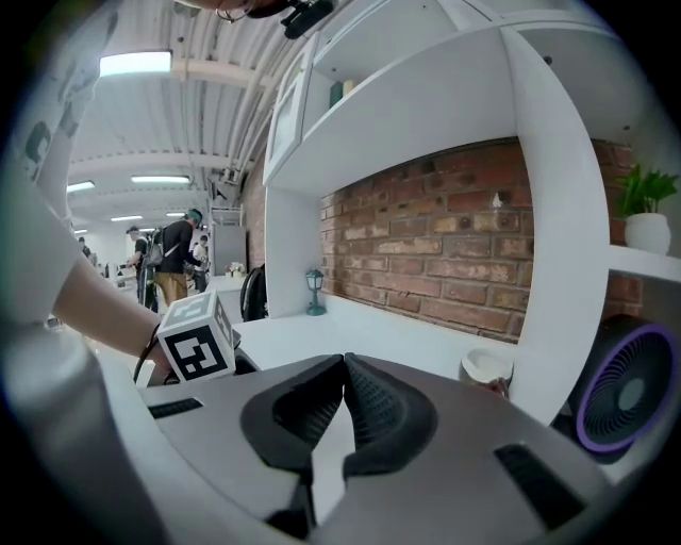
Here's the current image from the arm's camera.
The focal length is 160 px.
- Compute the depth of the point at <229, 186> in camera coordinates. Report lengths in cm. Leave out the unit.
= 293.1
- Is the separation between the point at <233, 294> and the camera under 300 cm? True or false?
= True
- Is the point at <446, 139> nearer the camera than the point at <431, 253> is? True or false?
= True
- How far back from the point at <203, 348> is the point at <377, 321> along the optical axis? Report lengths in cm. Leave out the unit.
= 37.0
